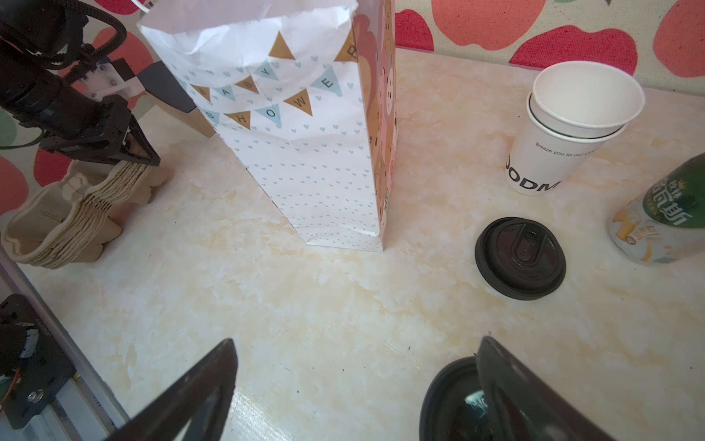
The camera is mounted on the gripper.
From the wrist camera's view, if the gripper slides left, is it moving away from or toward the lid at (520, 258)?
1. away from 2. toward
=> 1
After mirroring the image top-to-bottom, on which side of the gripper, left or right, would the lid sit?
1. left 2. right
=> 2
